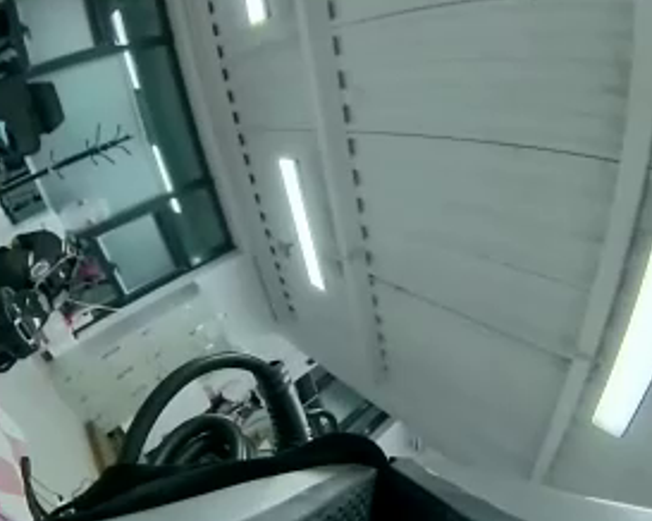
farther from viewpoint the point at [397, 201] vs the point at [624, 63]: point at [397, 201]
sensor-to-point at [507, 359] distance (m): 2.36
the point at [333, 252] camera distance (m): 3.23
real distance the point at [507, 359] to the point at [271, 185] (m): 2.86
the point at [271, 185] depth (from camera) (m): 3.86
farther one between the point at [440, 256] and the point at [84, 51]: point at [84, 51]
